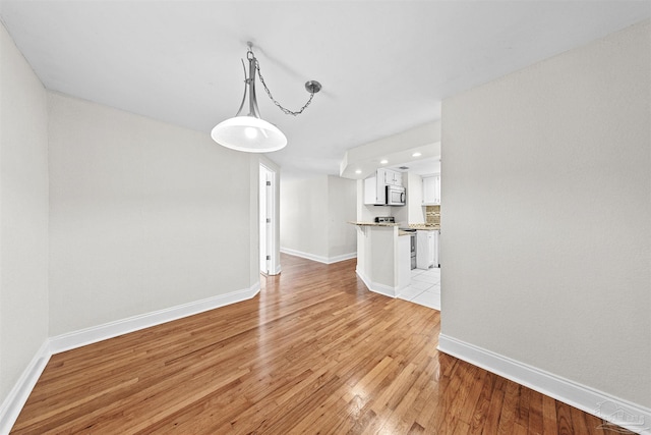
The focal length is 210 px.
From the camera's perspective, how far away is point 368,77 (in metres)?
1.66

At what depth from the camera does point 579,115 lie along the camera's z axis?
136 centimetres

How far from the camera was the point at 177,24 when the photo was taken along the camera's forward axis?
120 centimetres

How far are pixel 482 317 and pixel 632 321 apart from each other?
74 cm

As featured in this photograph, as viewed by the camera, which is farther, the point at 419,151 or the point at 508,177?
the point at 419,151

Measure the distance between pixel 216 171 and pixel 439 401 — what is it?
319 cm

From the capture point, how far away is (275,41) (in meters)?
1.30

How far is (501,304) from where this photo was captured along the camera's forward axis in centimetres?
164

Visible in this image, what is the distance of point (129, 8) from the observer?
3.60 feet

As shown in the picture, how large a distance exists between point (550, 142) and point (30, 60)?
12.0 ft

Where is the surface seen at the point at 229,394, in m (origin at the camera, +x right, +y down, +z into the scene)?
(-0.65, 1.20, 1.43)

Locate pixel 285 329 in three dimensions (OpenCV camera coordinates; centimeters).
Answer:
(-43, 119, 226)

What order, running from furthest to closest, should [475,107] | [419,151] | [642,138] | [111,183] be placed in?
[419,151] → [111,183] → [475,107] → [642,138]

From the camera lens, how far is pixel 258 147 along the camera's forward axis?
4.79ft

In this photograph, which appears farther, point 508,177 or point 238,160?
point 238,160

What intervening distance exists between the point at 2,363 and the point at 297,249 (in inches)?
207

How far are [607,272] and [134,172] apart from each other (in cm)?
395

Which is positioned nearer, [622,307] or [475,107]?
[622,307]

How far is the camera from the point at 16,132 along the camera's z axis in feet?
4.53

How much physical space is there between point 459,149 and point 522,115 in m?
0.43

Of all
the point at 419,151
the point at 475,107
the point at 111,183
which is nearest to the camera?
the point at 475,107

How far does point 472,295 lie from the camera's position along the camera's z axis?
1786 millimetres

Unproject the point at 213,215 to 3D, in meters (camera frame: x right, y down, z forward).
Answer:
(-1.49, -0.03, 2.81)
